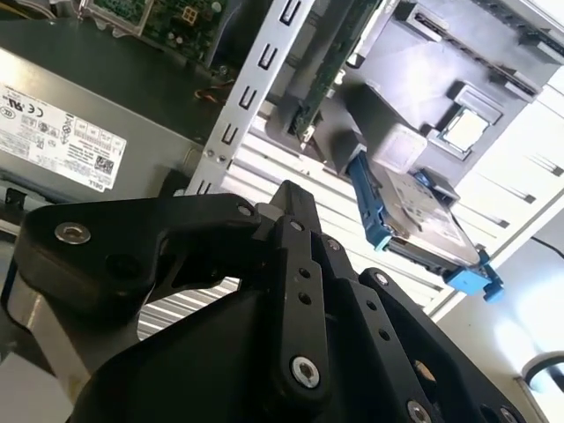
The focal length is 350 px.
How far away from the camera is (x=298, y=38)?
0.316 metres

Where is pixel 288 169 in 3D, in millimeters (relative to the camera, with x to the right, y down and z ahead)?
(8, -45, 384)

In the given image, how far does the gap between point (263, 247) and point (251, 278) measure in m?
0.011

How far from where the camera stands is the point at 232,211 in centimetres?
10.8

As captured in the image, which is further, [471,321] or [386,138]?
[471,321]

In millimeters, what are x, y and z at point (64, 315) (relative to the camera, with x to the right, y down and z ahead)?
(-42, 20, 66)

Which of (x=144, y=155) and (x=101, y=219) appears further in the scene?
(x=144, y=155)

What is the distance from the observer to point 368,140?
0.245 metres

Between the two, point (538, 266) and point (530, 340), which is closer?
point (538, 266)

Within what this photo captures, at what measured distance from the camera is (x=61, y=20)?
0.823 ft

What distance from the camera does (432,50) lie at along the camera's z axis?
1.025 feet

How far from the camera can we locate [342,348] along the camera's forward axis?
0.082 m

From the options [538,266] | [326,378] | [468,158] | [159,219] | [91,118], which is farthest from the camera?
[538,266]

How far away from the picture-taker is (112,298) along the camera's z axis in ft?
0.212

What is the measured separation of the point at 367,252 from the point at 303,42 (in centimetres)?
25.8

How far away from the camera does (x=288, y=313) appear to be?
0.074 m

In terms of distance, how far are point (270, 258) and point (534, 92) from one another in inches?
13.07

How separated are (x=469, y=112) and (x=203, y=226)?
324mm

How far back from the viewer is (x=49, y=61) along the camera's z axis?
195 millimetres

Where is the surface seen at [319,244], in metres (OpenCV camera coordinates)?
(0.013, 0.011, 0.119)

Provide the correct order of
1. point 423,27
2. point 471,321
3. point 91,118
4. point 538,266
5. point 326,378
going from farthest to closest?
1. point 471,321
2. point 538,266
3. point 423,27
4. point 91,118
5. point 326,378

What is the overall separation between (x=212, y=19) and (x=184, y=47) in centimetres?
3.5

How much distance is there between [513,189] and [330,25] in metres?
0.277
